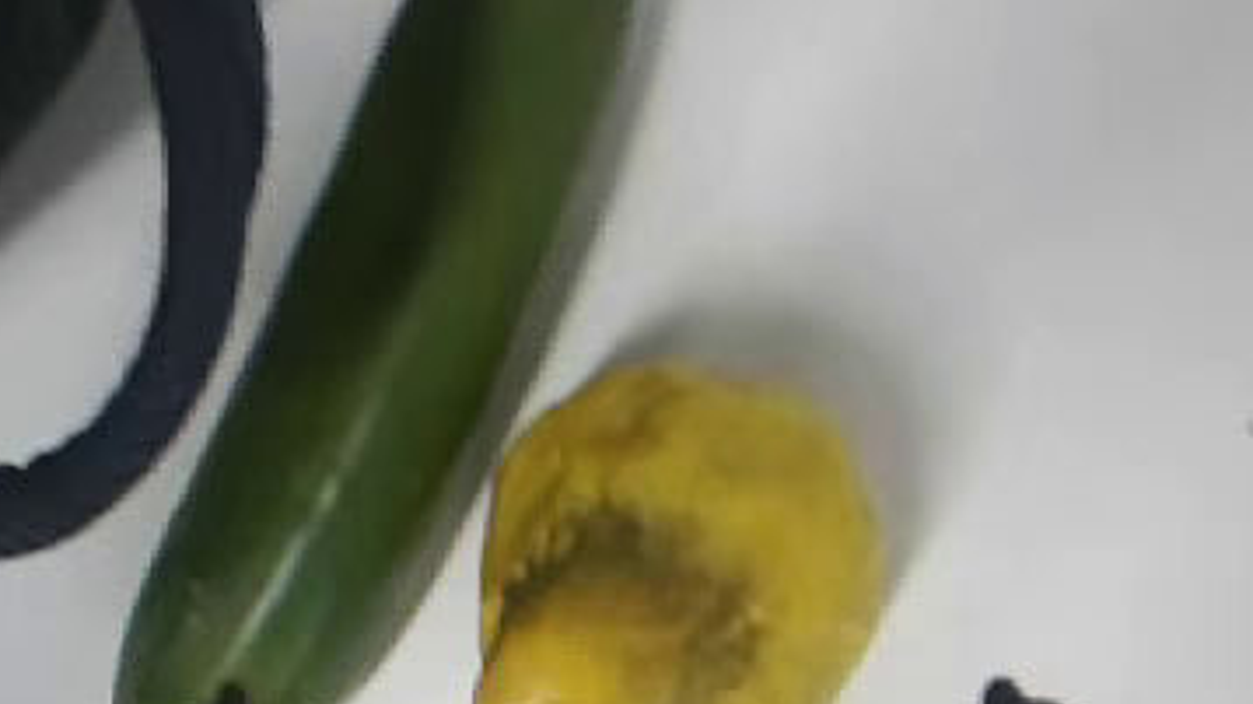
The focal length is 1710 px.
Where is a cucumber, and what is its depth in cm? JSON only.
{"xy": [355, 436], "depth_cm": 28.5}
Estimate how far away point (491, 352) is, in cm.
29.2
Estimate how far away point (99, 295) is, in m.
0.331
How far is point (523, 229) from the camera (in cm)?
28.4
